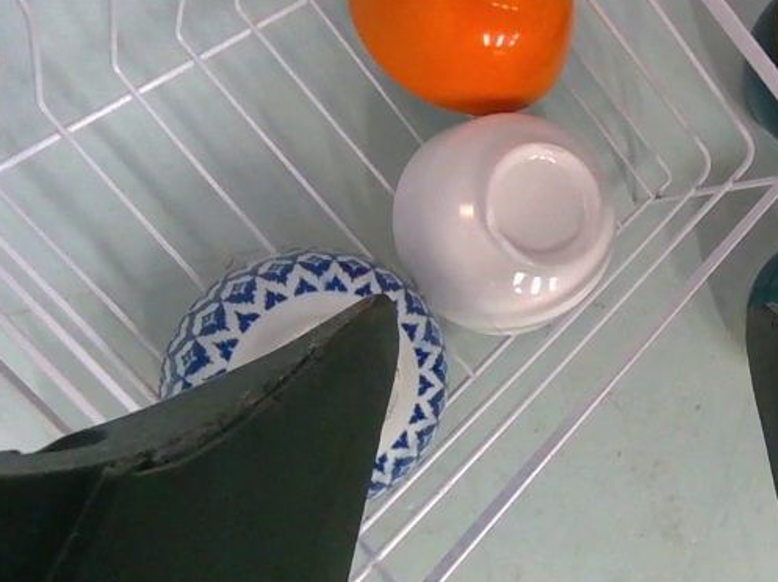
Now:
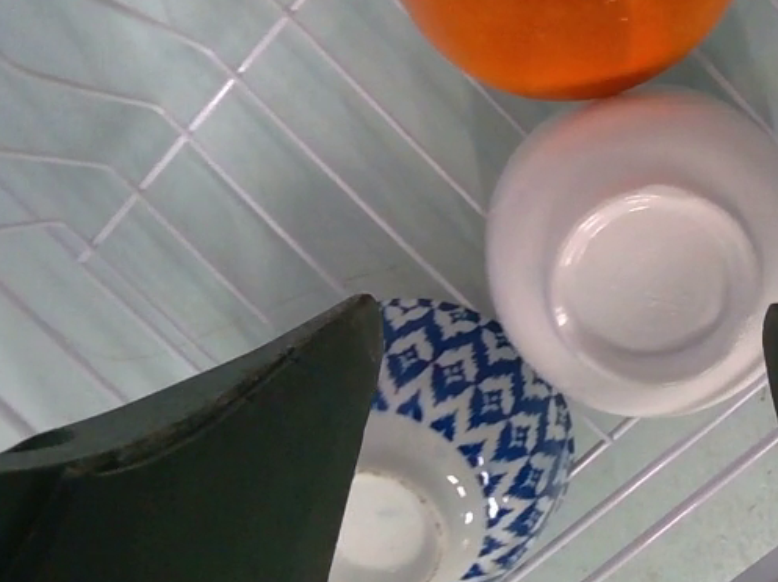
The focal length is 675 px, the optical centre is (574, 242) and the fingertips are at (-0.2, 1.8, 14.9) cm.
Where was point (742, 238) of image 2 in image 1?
[593, 184]
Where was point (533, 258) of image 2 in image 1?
[468, 186]
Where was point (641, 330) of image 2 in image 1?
[534, 236]
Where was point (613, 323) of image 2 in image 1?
[518, 229]
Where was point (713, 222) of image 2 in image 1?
[576, 173]
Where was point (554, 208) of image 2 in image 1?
[482, 156]
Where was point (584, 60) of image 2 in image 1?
[490, 83]
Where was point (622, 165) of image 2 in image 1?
[522, 135]
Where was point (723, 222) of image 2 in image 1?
[582, 173]
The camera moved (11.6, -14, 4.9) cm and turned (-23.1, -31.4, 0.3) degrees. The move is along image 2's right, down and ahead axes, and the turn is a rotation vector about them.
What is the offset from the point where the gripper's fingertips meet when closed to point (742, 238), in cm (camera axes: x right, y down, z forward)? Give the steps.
In image 1: (593, 184)
Lens distortion: small
Corrected for the turn = (593, 184) rotated by (23.1, 31.4, -0.3) degrees = (1054, -174)
Parallax in y = -174 - 238 = -412 px
Pixels from centre = -174 - 242 = -416 px
Depth = (focal length * move down - pixels from centre * move ahead) / parallax = (675 * (-14) - (-416) * 4.9) / (-412) = (-9450 - (-2038.4)) / (-412) = -7411.6 / (-412) = 18.0 cm
Right of the camera = (x - centre x) * depth / focal length = (742 - 574) * 18.0 / 675 = 4.5 cm
Down from the camera = (y - centre y) * depth / focal length = (238 - 242) * 18.0 / 675 = -0.1 cm
From the fingertips = (right, down, depth) - fingertips = (4.5, -0.1, 18.0) - (-0.2, 1.8, 14.9) = (4.7, -1.9, 3.1) cm
Between the fingers? no
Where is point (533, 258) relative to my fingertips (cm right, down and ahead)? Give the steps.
In image 1: (468, 186)
Lens distortion: small
Corrected for the turn = (468, 186) rotated by (23.1, 31.4, -0.3) degrees = (870, -139)
Parallax in y = -139 - 258 = -397 px
Pixels from centre = -139 - 242 = -381 px
Depth = (focal length * move down - pixels from centre * move ahead) / parallax = (675 * (-14) - (-381) * 4.9) / (-397) = (-9450 - (-1866.9)) / (-397) = -7583.1 / (-397) = 19.1 cm
Right of the camera = (x - centre x) * depth / focal length = (533 - 574) * 19.1 / 675 = -1.2 cm
Down from the camera = (y - centre y) * depth / focal length = (258 - 242) * 19.1 / 675 = 0.5 cm
From the fingertips = (right, down, depth) - fingertips = (-1.2, 0.5, 19.1) - (-0.2, 1.8, 14.9) = (-1.0, -1.3, 4.2) cm
Between the fingers? no
